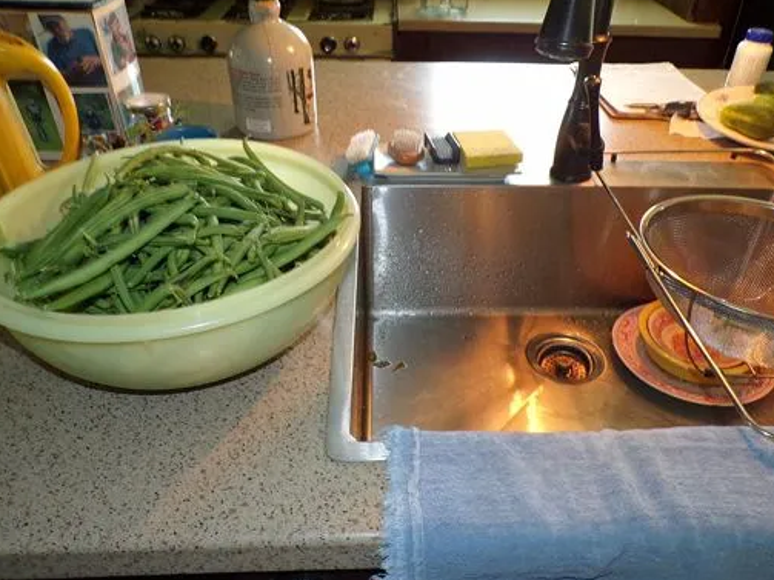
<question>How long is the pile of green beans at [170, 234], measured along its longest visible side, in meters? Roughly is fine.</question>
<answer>~0.28 m.</answer>
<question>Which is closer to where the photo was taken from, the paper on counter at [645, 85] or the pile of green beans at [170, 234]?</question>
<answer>The pile of green beans.</answer>
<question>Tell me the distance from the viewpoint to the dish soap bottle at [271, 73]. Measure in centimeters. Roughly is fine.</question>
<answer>~94 cm.</answer>
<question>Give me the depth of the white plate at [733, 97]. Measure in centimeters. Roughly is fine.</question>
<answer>~113 cm.</answer>
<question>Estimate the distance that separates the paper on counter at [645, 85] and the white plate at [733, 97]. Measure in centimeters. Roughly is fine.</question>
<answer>~17 cm.</answer>
